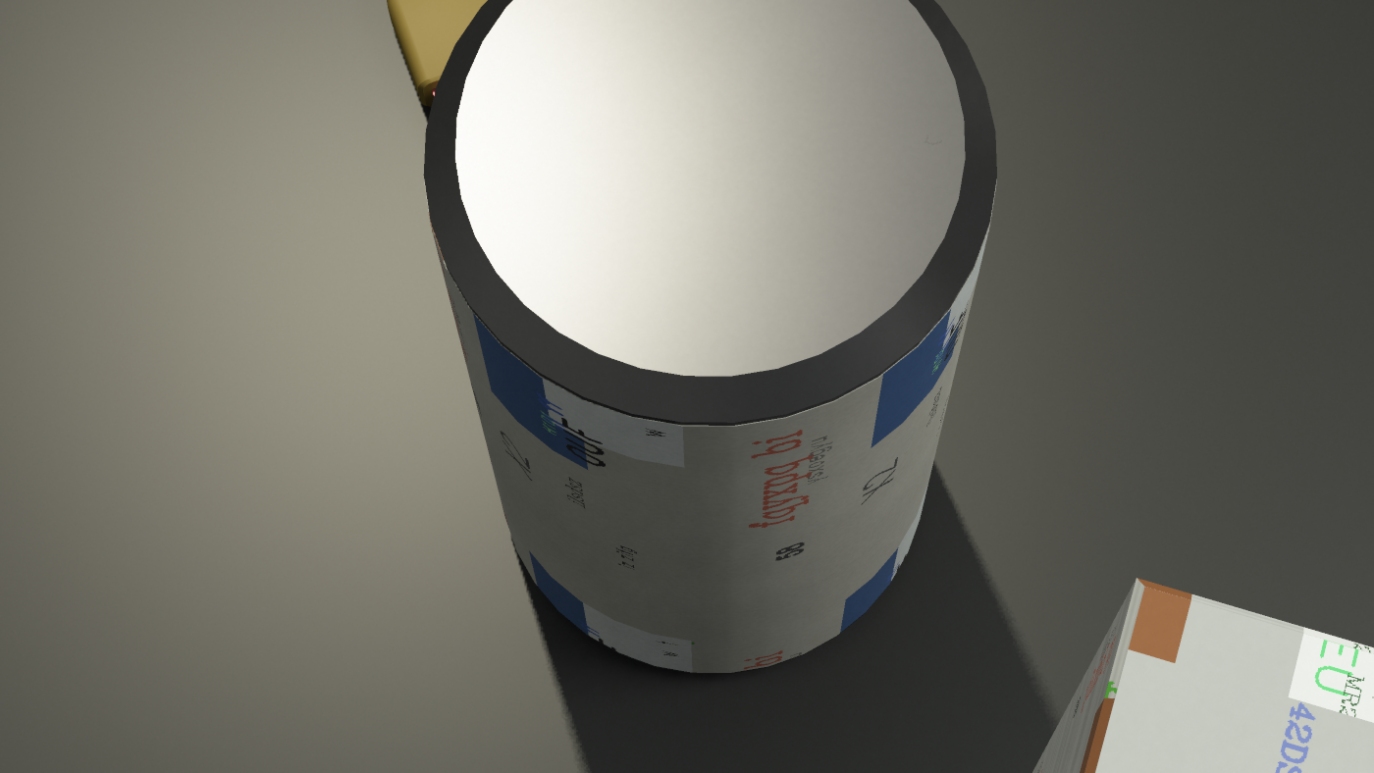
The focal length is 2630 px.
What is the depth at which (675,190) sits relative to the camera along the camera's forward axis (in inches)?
11.67

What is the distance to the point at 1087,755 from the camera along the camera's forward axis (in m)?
0.219

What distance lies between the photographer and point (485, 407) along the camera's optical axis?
337 mm

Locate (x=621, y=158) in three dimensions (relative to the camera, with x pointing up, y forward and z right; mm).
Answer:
(26, 298, -7)

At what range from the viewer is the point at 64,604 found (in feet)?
1.335

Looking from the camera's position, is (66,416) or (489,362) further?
(66,416)

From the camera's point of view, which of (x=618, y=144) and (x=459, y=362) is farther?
(x=459, y=362)

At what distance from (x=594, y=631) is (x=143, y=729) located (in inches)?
2.78

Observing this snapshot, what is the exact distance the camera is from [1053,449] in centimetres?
41.4

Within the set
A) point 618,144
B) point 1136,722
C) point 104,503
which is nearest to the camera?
point 1136,722

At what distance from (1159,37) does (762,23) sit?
153 mm

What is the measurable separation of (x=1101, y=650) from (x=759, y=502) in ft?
0.279

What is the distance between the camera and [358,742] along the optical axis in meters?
0.399

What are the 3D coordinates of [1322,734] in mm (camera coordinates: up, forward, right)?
(-29, 218, 53)

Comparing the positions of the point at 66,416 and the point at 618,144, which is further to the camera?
the point at 66,416

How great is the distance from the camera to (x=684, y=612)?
14.39 inches

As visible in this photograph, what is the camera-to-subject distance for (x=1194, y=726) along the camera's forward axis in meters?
0.218

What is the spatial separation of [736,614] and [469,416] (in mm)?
71

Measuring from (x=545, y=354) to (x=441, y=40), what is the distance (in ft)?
0.490

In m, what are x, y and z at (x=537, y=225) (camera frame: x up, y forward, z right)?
(0.018, 0.295, -0.017)

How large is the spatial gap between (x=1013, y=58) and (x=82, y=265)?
15.7 centimetres

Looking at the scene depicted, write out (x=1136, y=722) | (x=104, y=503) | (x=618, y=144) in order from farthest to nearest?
(x=104, y=503)
(x=618, y=144)
(x=1136, y=722)

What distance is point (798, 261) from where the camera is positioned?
11.54 inches
